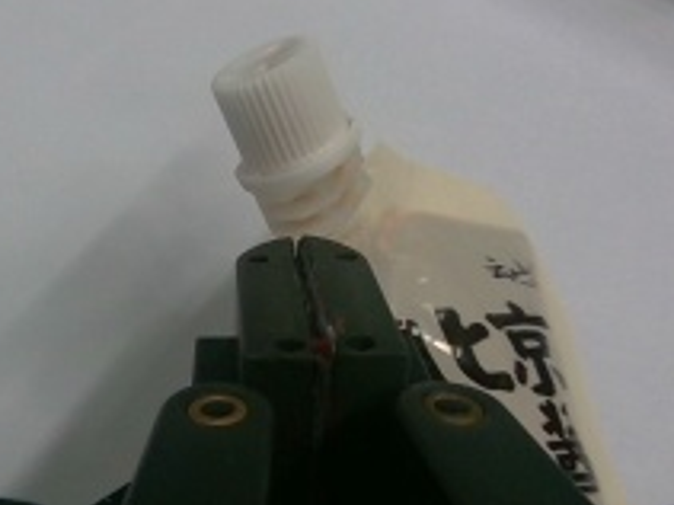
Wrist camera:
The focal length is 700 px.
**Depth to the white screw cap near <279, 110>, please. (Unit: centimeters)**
11.3 cm

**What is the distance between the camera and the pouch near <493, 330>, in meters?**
0.126 m

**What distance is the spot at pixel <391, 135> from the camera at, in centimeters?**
18.9 cm

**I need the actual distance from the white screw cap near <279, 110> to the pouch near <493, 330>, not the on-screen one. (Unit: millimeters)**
53 mm

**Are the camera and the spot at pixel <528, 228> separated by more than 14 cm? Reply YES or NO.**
YES

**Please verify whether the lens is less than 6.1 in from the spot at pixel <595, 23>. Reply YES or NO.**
NO

